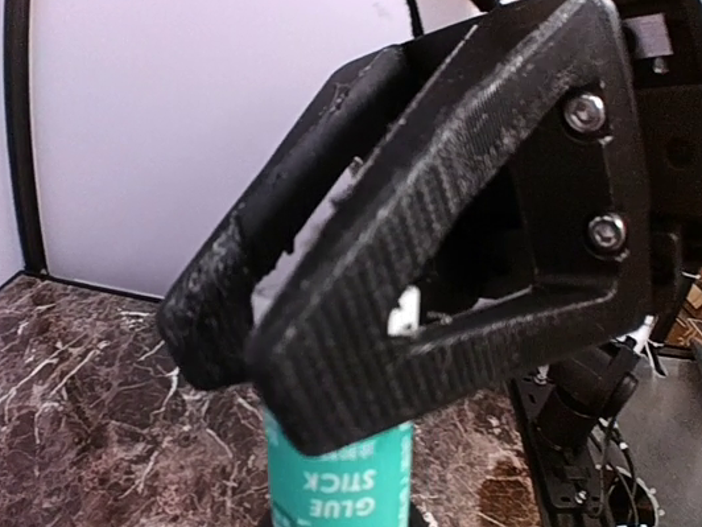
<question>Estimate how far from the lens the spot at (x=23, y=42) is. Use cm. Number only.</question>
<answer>47.3</answer>
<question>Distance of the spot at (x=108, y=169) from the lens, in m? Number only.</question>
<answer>0.569</answer>
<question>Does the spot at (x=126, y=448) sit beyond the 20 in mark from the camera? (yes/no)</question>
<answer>no</answer>
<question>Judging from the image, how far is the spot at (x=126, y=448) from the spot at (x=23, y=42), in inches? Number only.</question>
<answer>22.2</answer>
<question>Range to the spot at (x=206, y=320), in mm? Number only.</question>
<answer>65</answer>
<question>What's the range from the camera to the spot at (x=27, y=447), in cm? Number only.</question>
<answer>32.0</answer>
